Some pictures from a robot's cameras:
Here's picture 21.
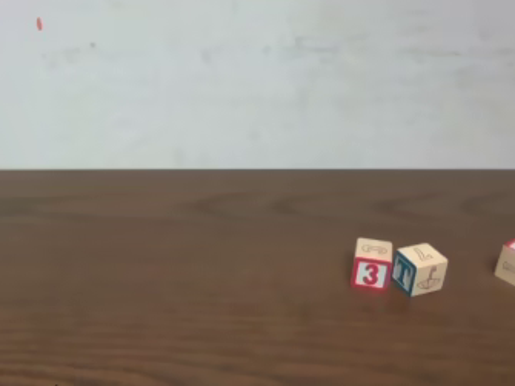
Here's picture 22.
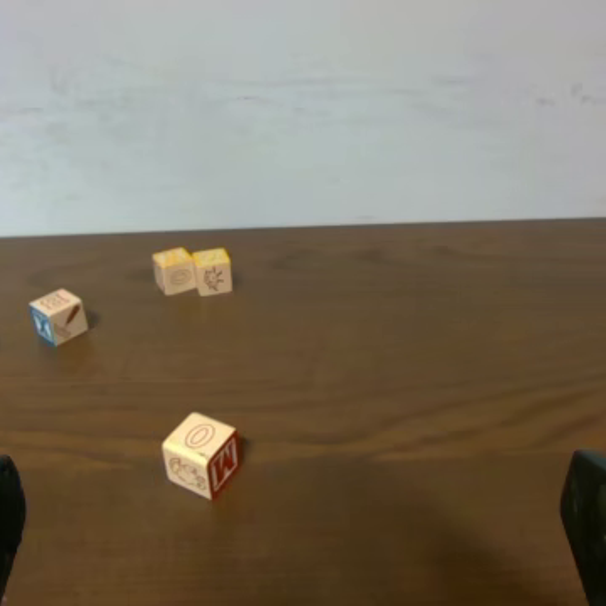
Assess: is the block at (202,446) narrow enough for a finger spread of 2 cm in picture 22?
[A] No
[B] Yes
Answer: A
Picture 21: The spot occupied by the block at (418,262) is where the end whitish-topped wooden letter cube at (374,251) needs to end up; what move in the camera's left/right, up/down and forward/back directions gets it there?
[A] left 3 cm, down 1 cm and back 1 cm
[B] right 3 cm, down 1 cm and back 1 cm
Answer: B
